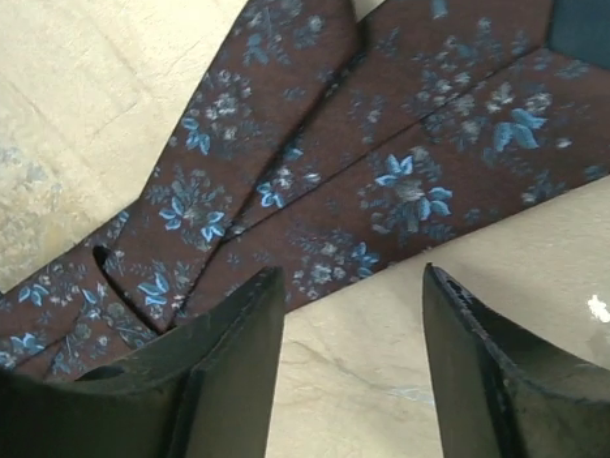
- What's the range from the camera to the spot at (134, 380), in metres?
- Approx. 0.072 metres
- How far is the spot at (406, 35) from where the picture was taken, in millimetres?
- Approx. 150 millimetres
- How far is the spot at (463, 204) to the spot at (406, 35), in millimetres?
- Approx. 55 millimetres
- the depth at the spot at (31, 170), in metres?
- Approx. 0.229 metres
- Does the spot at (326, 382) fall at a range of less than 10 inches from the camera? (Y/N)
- Y
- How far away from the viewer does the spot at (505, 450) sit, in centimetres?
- Approx. 6.6 centimetres
